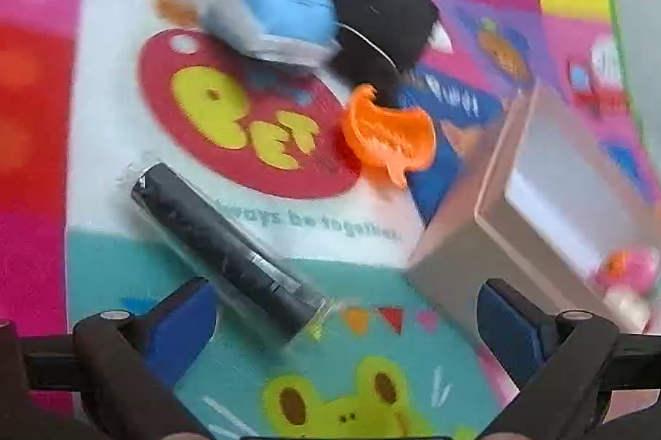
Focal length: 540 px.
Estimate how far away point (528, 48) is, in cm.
68.6
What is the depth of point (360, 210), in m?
0.272
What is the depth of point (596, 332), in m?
0.085
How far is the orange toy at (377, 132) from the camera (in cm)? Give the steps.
True size ~ 5.7 cm
Edges: (342, 116), (433, 158)
Size in pixels = sqrt((433 - 342)**2 + (158 - 116)**2) = 100 px
Depth = focal length * true size / size in pixels = 540 * 5.7 / 100 = 30.8 cm
